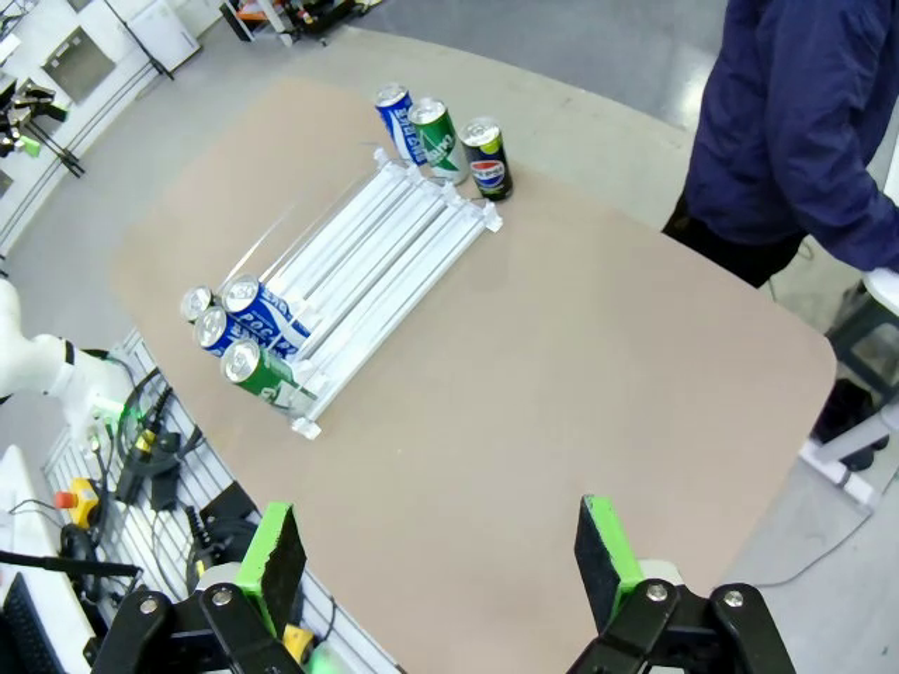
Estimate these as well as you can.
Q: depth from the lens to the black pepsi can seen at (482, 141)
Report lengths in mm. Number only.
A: 588
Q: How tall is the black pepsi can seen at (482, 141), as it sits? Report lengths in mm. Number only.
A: 117
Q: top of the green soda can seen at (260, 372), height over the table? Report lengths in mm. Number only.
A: 146
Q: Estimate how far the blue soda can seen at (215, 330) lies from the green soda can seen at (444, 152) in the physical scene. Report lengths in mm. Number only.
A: 376
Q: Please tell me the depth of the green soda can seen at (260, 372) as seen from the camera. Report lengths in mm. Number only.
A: 525
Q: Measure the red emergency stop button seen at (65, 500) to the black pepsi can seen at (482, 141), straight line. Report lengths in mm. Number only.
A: 1003
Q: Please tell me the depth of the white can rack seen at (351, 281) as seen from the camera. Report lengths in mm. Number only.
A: 695
